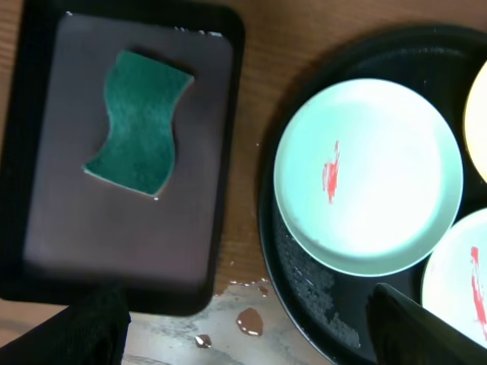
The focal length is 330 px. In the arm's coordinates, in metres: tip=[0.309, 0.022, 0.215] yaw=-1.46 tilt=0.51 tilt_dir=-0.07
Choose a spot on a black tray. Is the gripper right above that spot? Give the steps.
Black tray: pixel (16, 282)
Where the gripper would land: (223, 229)
Gap right in the image ~ -0.180 m
Gap up in the image ~ -0.045 m
Image right, in the arm's axes = (cos(yaw), sin(yaw)) = (cos(-1.46), sin(-1.46)) = (0.111, -0.994)
Image up, in the arm's axes = (-sin(yaw), cos(yaw)) = (0.994, 0.111)
Move = gap right * image right + gap up * image up = -0.180 * (0.111, -0.994) + (-0.045) * (0.994, 0.111) = (-0.065, 0.174) m
New position = tip + move = (0.309, 0.022) + (-0.065, 0.174) = (0.244, 0.196) m
Distance to move = sqrt((-0.065)**2 + 0.174**2) = 0.186 m
Lined up (within 0.02 m)? 0.186 >= 0.02, so no
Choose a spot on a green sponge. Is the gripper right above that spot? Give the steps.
Green sponge: pixel (147, 84)
Where the gripper would land: (223, 229)
Gap right in the image ~ -0.068 m
Gap up in the image ~ 0.128 m
Image right, in the arm's axes = (cos(yaw), sin(yaw)) = (cos(-1.46), sin(-1.46)) = (0.111, -0.994)
Image up, in the arm's axes = (-sin(yaw), cos(yaw)) = (0.994, 0.111)
Move = gap right * image right + gap up * image up = -0.068 * (0.111, -0.994) + 0.128 * (0.994, 0.111) = (0.120, 0.082) m
New position = tip + move = (0.309, 0.022) + (0.120, 0.082) = (0.429, 0.104) m
Distance to move = sqrt(0.120**2 + 0.082**2) = 0.145 m
Lined up (within 0.02 m)? 0.145 >= 0.02, so no
